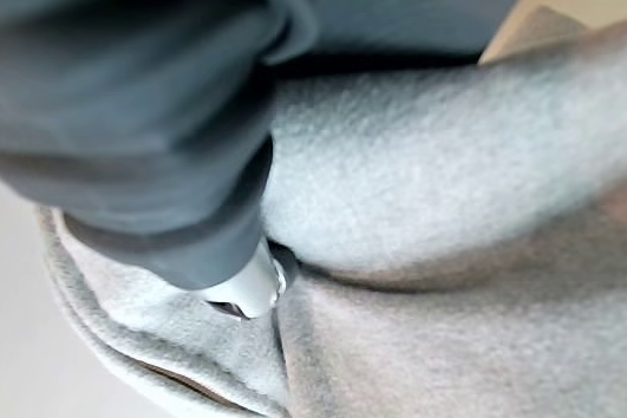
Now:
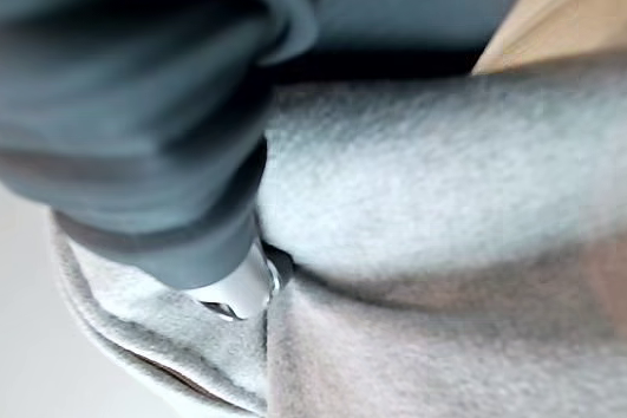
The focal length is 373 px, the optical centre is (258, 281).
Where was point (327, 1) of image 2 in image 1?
on the gripper
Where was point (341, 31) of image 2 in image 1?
on the gripper
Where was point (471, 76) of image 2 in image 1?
on the gripper
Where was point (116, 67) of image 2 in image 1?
on the gripper
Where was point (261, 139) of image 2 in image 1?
on the gripper
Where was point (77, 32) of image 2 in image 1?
on the gripper
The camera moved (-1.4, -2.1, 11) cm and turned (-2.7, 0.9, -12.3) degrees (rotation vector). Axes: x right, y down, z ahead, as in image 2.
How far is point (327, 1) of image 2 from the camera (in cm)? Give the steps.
Same point in image 1: it moves with the camera, so can't triangulate
Estimated depth ≈ 6.8 cm
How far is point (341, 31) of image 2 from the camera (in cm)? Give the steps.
Same point in image 1: it moves with the camera, so can't triangulate
Estimated depth ≈ 7.5 cm
